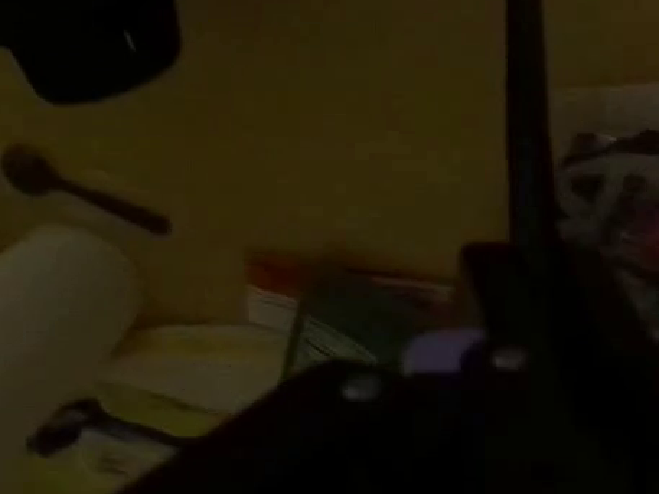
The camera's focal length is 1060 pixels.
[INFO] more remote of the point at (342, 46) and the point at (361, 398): The point at (342, 46)
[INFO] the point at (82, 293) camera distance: 754mm
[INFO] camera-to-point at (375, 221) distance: 716mm
